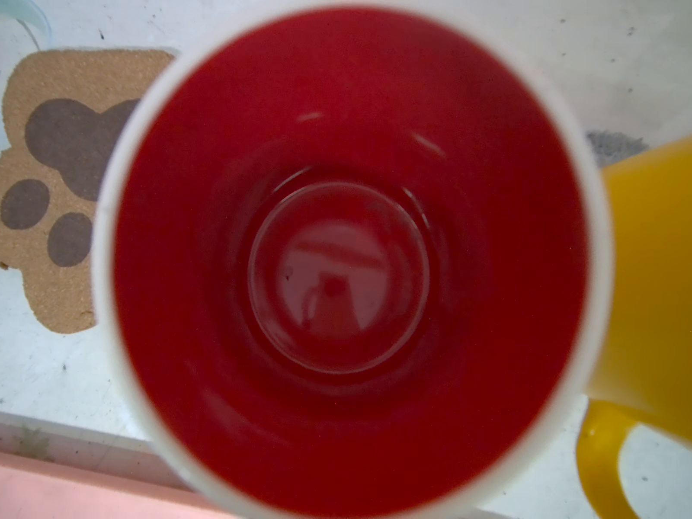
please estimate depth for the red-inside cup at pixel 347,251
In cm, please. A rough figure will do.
Maybe 12 cm.
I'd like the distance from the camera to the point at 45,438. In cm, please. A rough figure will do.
About 13 cm.
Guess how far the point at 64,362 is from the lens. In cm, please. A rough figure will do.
The depth is 13 cm.
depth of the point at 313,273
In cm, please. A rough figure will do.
About 12 cm.
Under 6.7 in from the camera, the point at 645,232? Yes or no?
Yes.
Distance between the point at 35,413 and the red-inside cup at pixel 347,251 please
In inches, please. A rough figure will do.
Around 7 in, point to point.
